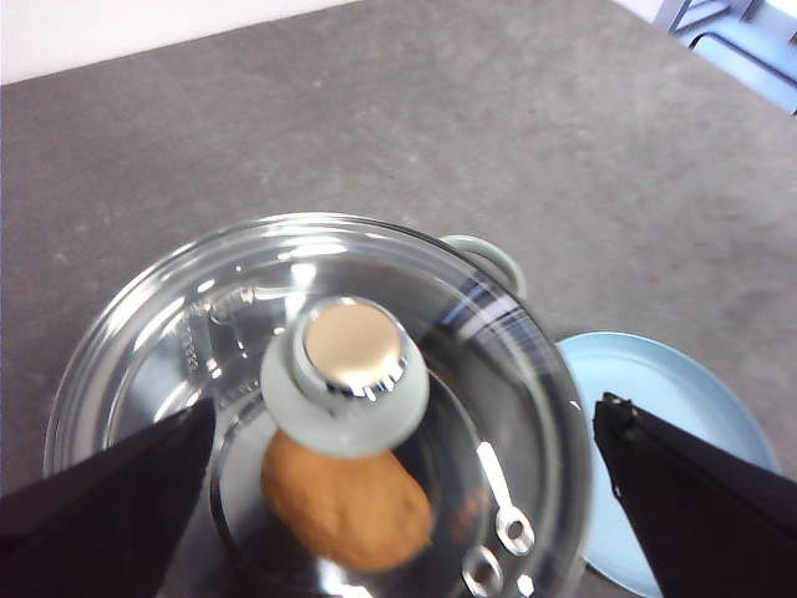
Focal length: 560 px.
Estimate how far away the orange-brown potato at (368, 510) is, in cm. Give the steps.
Real size ≈ 9.0 cm
Edges: (263, 491), (432, 522)
Size in the image = √((432 - 263)² + (522 - 491)²) = 172 px
Depth = focal length × real size / size in the image = 560 × 9.0 / 172 = 29.3 cm
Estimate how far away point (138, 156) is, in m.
0.536
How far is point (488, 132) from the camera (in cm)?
65.4
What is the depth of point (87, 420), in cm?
25.0
